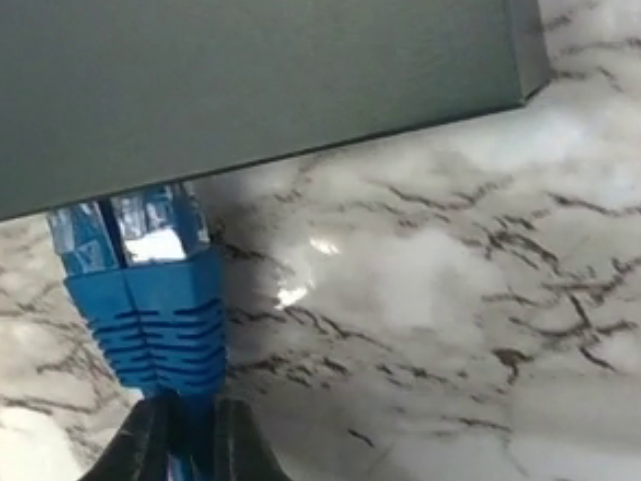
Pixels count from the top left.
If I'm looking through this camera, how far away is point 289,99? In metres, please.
0.109 m
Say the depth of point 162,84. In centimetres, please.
11.5 cm
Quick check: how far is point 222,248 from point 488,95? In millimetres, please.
60 mm
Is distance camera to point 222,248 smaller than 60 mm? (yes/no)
no
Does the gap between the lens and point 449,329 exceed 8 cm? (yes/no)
yes
